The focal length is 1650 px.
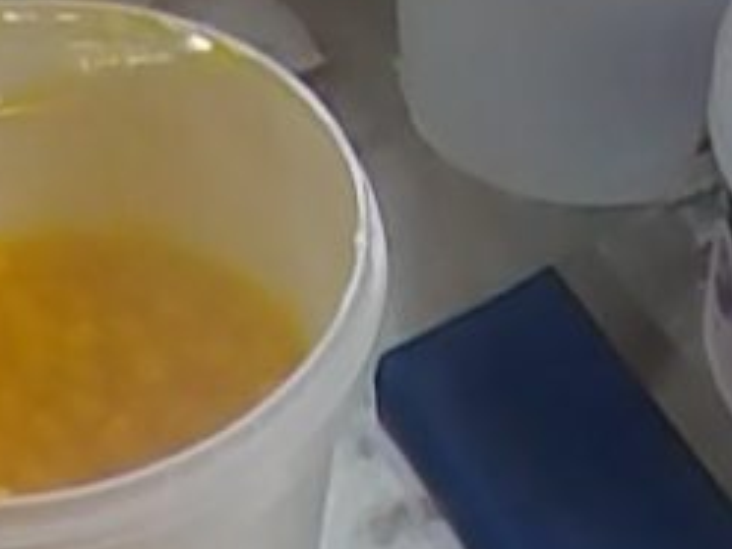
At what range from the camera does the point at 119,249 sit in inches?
21.90

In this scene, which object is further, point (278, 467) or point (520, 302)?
point (520, 302)

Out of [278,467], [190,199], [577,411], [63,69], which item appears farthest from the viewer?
[577,411]

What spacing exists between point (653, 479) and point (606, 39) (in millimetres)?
159

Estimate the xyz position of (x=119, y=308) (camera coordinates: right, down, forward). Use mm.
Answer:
(-83, 11, 556)

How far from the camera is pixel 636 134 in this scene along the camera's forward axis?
0.650m

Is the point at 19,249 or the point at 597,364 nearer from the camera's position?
the point at 19,249

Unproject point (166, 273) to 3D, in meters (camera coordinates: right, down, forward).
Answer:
(-0.068, -0.001, 0.560)

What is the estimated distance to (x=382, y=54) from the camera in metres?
0.703

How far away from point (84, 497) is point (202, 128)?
160 mm

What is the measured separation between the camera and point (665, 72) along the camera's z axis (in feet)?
2.041

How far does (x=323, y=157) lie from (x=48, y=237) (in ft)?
0.314

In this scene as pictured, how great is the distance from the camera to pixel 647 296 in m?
0.680

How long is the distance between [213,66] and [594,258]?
0.238 metres

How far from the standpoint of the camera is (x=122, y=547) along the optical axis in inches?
15.80

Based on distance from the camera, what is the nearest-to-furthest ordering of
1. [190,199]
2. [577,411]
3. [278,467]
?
1. [278,467]
2. [190,199]
3. [577,411]

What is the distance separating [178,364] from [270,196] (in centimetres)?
6.6

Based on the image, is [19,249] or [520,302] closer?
[19,249]

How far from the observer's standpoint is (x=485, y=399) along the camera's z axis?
0.616 m

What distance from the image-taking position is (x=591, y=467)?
0.596 m

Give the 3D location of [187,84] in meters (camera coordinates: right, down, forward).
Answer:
(-0.054, -0.058, 0.500)

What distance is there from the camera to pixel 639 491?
1.930ft

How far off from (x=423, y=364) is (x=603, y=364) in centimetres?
6.7
